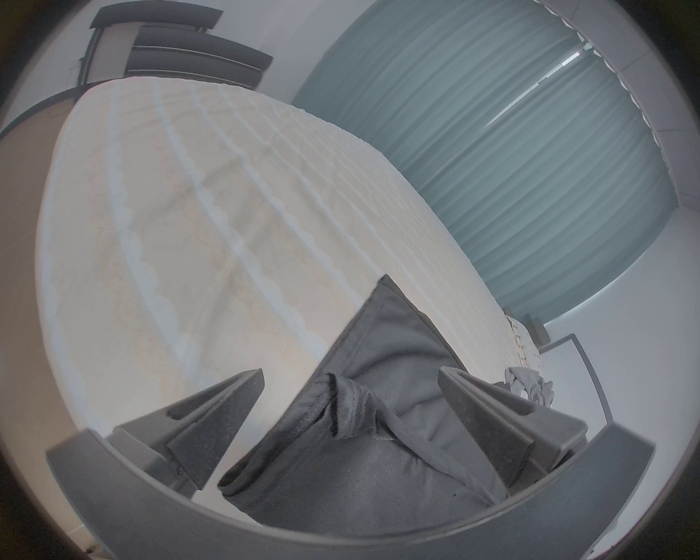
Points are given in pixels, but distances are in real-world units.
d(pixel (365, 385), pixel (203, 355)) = 4.9 in.
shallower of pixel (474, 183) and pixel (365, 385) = Pixel (365, 385).
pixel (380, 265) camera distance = 11.1 in.
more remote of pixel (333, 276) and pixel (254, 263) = Pixel (333, 276).
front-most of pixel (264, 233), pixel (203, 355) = Pixel (203, 355).
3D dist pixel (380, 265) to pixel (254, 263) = 7.3 in.
